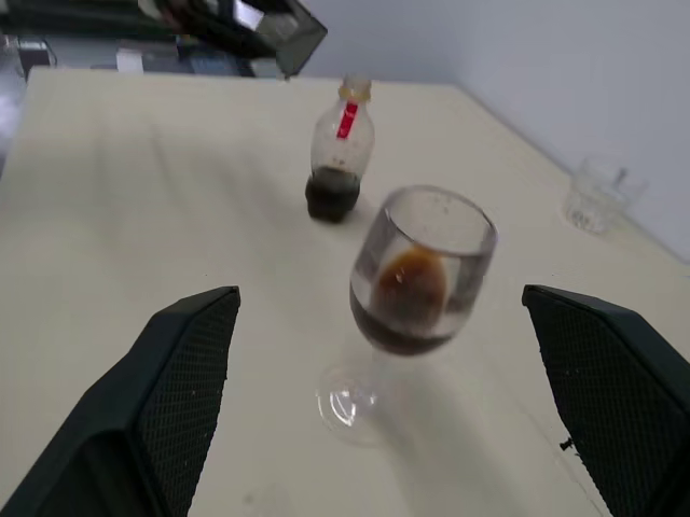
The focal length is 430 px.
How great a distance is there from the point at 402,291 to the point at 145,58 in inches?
42.15

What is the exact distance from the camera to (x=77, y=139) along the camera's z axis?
1.632 feet

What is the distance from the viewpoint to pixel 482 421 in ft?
1.046

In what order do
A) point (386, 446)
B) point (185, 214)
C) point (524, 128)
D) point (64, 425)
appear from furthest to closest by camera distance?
point (524, 128) → point (185, 214) → point (386, 446) → point (64, 425)

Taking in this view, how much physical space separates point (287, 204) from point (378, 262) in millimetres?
278

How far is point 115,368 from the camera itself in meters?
0.065

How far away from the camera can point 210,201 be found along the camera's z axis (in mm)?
456

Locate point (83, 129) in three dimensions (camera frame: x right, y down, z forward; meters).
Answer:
(-0.313, -0.160, 0.514)

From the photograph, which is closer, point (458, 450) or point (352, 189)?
point (458, 450)

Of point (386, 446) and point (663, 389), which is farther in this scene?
point (386, 446)

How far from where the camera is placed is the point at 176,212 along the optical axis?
431 mm

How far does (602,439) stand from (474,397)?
0.277 meters

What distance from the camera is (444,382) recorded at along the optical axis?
33.9 cm

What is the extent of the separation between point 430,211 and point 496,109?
696mm

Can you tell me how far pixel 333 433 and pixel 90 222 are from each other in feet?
0.976

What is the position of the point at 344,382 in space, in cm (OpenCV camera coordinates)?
(0.5, 9.3, 32.1)

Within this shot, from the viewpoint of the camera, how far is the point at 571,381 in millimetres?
84

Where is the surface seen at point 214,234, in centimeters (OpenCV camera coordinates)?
(-12.2, -2.5, 41.7)

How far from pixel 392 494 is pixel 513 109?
0.733m

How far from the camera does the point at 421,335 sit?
227 mm

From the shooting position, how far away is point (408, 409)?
12.40 inches

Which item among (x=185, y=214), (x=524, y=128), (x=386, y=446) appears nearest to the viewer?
(x=386, y=446)

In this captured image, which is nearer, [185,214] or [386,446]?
[386,446]
